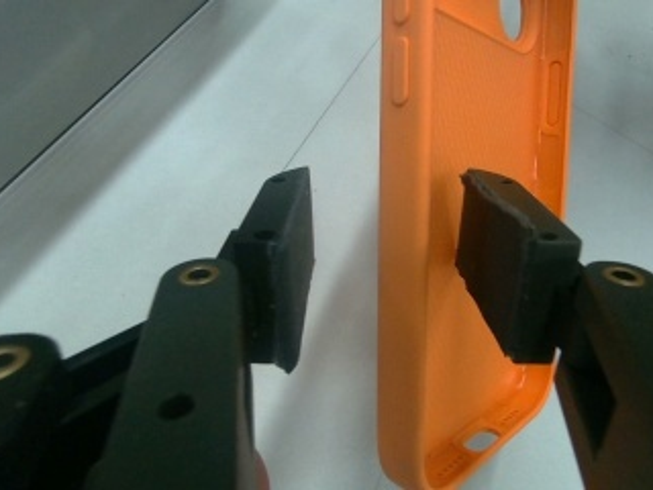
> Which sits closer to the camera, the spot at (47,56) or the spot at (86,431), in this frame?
The spot at (86,431) is the nearer one.
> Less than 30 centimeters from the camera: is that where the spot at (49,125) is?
Yes.
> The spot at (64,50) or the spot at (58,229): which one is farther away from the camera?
The spot at (64,50) is farther.
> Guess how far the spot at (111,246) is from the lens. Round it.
Maybe 17 centimeters.
